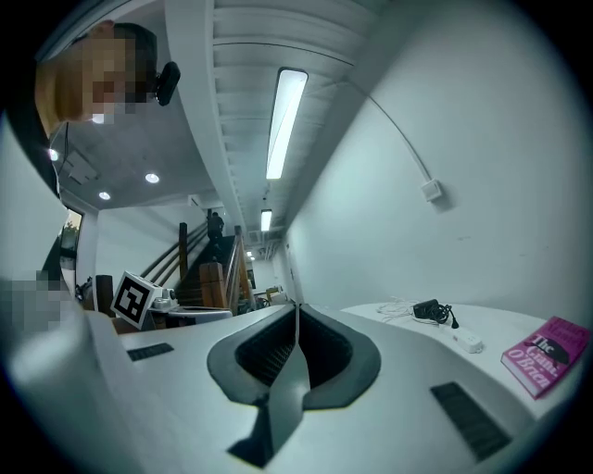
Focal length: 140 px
Tell me how far into the scene the point at <288, 218> sits, measured from the camera. Reply in plain English.
Answer:
The point at <288, 218> sits about 11.5 feet away.
depth of the point at <349, 248>
Reply in plain English.
Answer:
The camera is 4.3 feet from the point at <349, 248>.
which one closer to camera, the point at <259, 269> or the point at <321, 152>? Reply in plain English.
Answer:
That's the point at <321, 152>.
For this image, determine the depth of the point at <333, 247>. Reply in plain English.
Answer:
The camera is 5.3 feet from the point at <333, 247>.
Tell me the distance from the viewpoint to the point at <191, 147>. Reply in plain English.
Answer:
Somewhere near 6.0 feet.
How far does the point at <372, 138> lie from the point of view of this shot? Reply in plain English.
Answer:
The point at <372, 138> sits about 2.7 feet away.
